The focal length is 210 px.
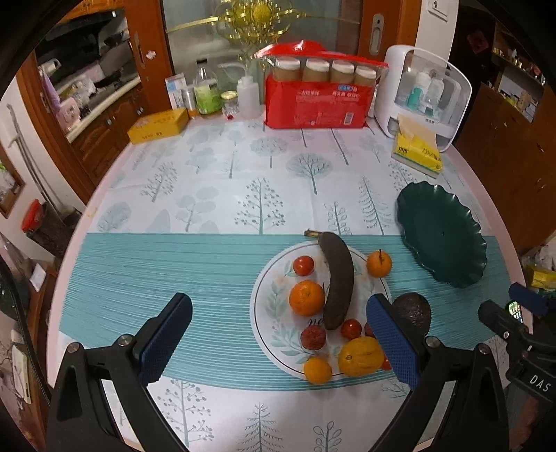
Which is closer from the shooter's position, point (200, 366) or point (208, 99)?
point (200, 366)

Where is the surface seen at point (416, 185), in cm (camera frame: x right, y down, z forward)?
(29.1, -10.4, 36.6)

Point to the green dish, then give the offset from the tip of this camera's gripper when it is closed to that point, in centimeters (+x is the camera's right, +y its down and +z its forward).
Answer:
(441, 236), offset (31.6, -3.2, 18.9)

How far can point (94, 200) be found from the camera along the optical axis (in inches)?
15.26

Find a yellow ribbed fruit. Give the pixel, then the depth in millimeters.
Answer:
(360, 356), 196 millimeters

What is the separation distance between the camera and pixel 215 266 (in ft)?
0.99

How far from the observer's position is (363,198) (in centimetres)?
37.4

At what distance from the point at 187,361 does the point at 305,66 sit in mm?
581

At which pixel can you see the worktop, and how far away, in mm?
[215, 167], 423 mm

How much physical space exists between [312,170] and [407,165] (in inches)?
10.11

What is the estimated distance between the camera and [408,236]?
0.998 ft

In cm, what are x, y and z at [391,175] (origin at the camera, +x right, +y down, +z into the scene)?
(25.6, -13.3, 41.4)

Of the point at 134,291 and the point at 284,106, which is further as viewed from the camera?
the point at 284,106

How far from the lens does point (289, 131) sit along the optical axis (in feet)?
1.63

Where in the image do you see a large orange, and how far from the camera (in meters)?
(306, 298), 0.244 meters

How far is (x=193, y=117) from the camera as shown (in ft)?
1.84

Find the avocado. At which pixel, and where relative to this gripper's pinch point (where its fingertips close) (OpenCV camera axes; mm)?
(413, 309), offset (168, 56, 82)

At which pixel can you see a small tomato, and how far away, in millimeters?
[303, 265], 282 millimeters

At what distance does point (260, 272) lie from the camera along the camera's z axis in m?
0.30

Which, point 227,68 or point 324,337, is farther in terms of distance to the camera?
point 227,68

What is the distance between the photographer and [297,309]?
24.6cm

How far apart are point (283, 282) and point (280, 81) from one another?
15.95 inches

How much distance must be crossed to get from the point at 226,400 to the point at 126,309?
200 millimetres
